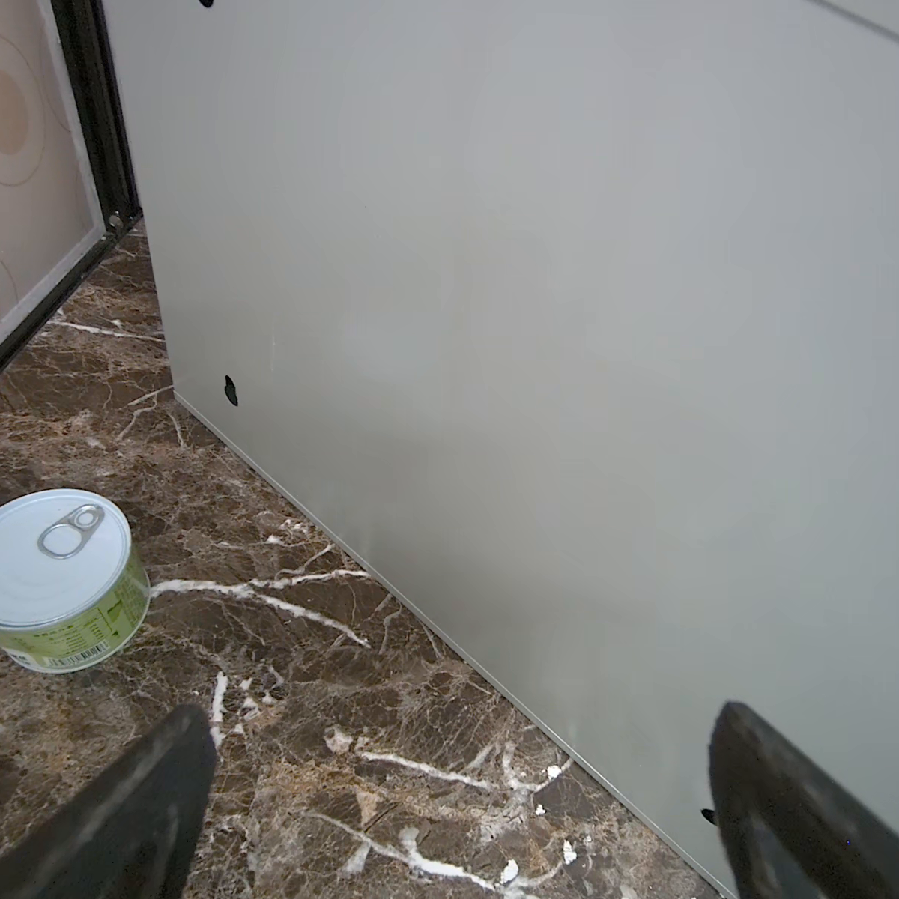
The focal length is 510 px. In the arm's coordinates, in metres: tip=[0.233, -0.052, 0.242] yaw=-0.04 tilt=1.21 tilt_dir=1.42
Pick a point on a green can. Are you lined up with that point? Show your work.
Green can: at (49, 575)
Spot straight below the gripper: (329, 868)
Error right in the picture ≈ -0.164 m
Error up in the picture ≈ 0.106 m
Picture right, in the arm's axes = (cos(yaw), sin(yaw)) = (cos(-0.04), sin(-0.04)) = (0.999, -0.040)
Picture up, in the arm's axes = (-sin(yaw), cos(yaw)) = (0.040, 0.999)
Move = error right · picture right + error up · picture up = -0.164 · (0.999, -0.040) + 0.106 · (0.040, 0.999) = (-0.160, 0.112) m
Target = tip + move = (0.233, -0.052) + (-0.160, 0.112) = (0.073, 0.060) m
Length of the move = √((-0.160)² + 0.112²) = 0.195 m
Lined up (within 0.02 m)? 0.195 ≥ 0.02, so no
